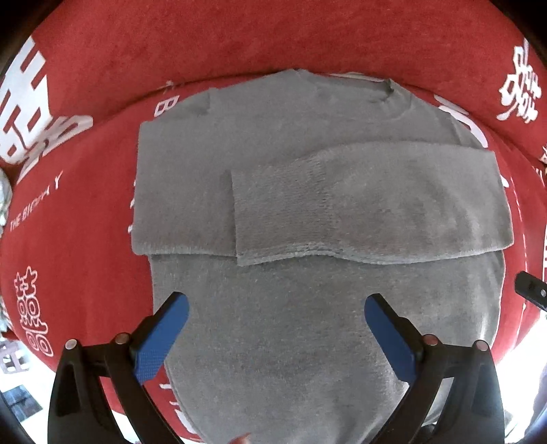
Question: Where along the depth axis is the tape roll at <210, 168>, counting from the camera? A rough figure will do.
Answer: No tape roll visible

Question: Find a grey fuzzy sweater and give the pixel.
Answer: <274, 137>

Question: Please give distance of the point at <378, 125> from the point at <435, 240>. A rough figure will do.
Answer: 6 inches

